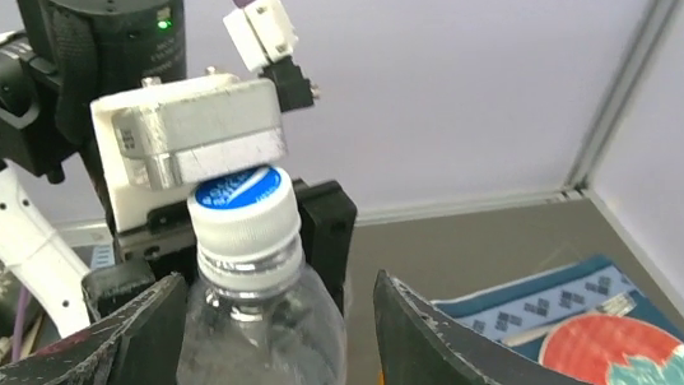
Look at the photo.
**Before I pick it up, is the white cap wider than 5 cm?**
No.

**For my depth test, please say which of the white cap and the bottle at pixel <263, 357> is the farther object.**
The bottle.

